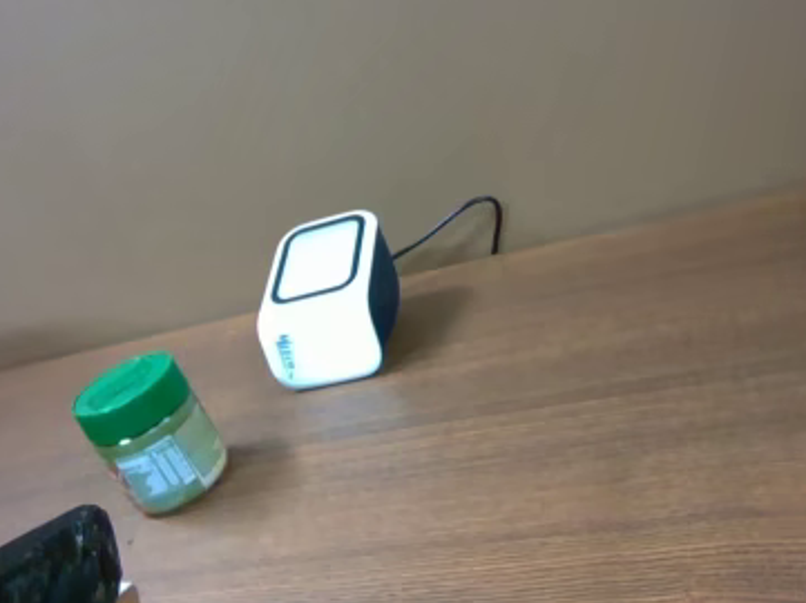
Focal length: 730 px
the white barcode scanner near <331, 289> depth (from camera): 52 centimeters
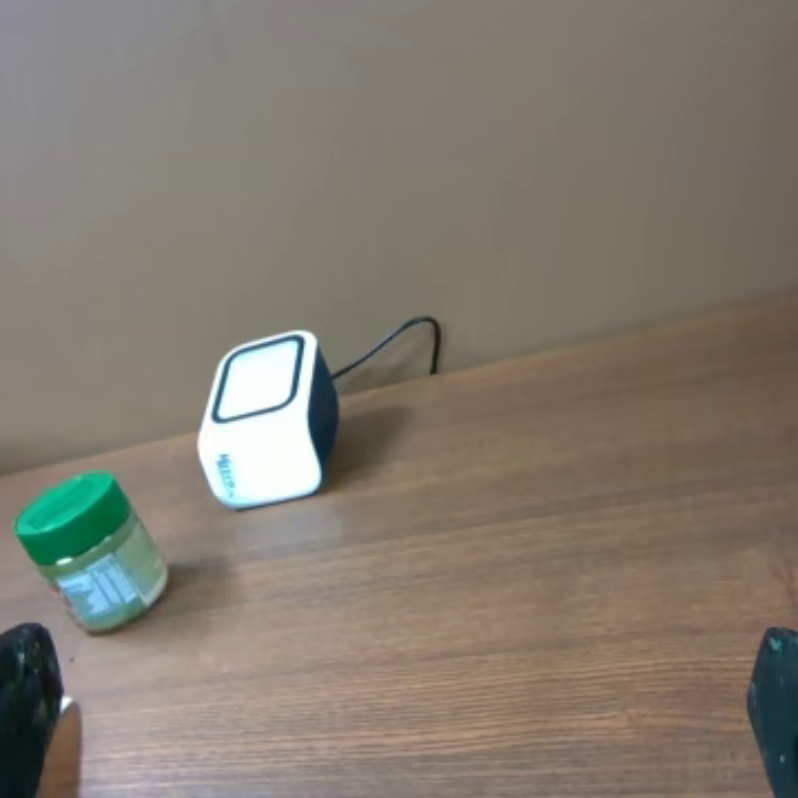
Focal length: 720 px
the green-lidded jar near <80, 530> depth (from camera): 43 centimeters
